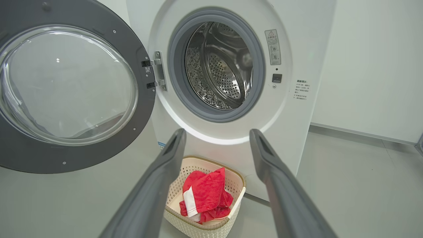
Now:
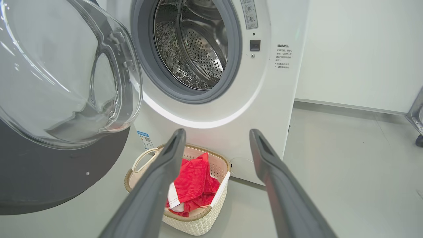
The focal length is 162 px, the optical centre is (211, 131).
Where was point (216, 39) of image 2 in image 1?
[236, 64]
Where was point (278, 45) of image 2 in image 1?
[297, 80]
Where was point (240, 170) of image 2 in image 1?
[252, 187]
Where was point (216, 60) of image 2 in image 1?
[233, 82]
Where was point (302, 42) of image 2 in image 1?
[319, 79]
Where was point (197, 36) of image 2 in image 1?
[218, 60]
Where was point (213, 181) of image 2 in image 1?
[228, 195]
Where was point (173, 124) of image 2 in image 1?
[194, 138]
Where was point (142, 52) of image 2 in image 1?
[174, 74]
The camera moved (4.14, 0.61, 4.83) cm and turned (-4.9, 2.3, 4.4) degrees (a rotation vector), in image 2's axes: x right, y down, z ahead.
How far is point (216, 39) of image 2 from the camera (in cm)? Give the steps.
Match in image 1: (236, 64)
Lens distortion: small
With the camera's turn undone = (236, 64) rotated by (4.9, -2.3, -4.4) degrees = (224, 46)
Disparity in x = 224 - 216 = 8 px, too small to triangulate
Depth by eye ≈ 73.8 cm
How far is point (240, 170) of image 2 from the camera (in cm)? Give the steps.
Match in image 1: (252, 187)
Lens distortion: small
With the camera's turn undone = (252, 187) rotated by (4.9, -2.3, -4.4) degrees = (248, 169)
Disparity in x = 248 - 240 = 8 px, too small to triangulate
Depth by eye ≈ 54.7 cm
